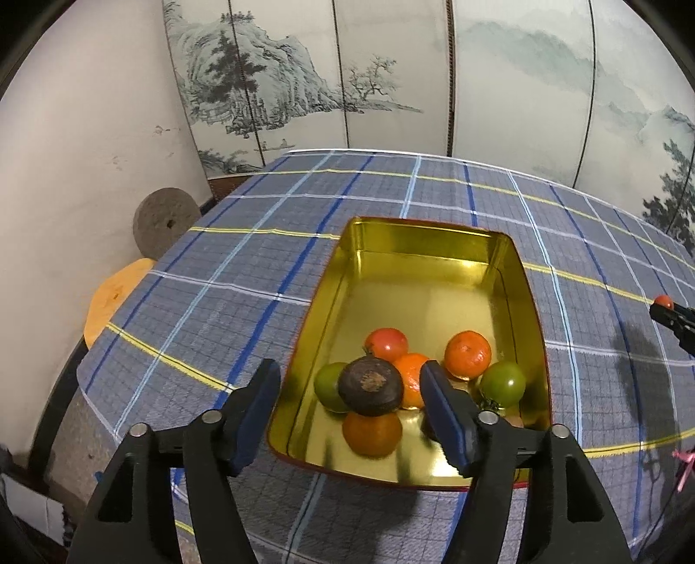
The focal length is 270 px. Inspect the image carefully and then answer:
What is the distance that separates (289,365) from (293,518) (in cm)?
11.2

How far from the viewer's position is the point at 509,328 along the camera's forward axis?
8.67 inches

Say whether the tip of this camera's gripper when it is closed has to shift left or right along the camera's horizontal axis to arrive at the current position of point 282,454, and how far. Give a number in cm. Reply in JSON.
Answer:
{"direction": "left", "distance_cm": 3.6}

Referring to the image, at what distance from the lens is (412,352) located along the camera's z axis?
218mm

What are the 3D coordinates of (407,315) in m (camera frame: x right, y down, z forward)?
(0.055, 0.021, 0.243)

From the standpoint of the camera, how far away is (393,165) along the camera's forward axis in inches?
19.39

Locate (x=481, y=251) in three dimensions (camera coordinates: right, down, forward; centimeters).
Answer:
(14.7, -4.6, 26.5)

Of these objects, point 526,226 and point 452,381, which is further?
point 526,226

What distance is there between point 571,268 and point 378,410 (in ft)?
1.06

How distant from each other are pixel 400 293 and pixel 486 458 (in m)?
0.21

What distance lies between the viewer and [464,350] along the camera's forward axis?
7.15 inches

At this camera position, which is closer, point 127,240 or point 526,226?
point 526,226

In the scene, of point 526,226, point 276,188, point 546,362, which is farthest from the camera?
point 276,188

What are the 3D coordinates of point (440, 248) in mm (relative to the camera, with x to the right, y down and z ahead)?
(102, -49, 278)

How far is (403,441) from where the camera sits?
16.8cm

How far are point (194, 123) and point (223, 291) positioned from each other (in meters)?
1.54

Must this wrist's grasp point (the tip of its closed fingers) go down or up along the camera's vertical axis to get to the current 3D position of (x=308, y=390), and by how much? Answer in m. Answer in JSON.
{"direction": "down", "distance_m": 0.042}

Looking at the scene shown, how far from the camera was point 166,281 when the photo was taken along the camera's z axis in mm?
315

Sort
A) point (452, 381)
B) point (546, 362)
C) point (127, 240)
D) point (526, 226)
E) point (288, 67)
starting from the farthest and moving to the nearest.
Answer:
point (127, 240), point (288, 67), point (526, 226), point (452, 381), point (546, 362)

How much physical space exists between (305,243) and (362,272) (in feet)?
0.31

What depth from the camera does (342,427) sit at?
0.16 m

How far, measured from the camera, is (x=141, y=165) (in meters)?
1.04

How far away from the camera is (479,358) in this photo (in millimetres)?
176

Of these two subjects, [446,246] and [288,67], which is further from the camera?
[288,67]

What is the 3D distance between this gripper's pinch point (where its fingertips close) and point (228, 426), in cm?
7.2

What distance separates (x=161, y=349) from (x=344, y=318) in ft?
0.68

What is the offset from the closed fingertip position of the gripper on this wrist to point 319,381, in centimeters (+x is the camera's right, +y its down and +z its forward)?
(-1.9, 2.6, 4.5)
